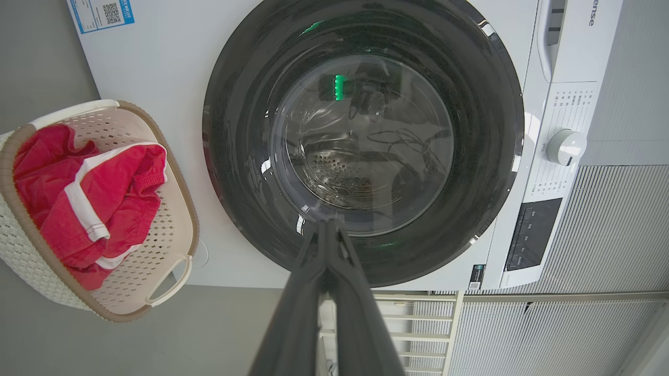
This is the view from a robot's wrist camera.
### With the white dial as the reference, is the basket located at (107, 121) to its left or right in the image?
Left.

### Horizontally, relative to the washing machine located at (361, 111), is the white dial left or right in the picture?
Right.

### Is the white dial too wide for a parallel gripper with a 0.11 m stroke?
No.

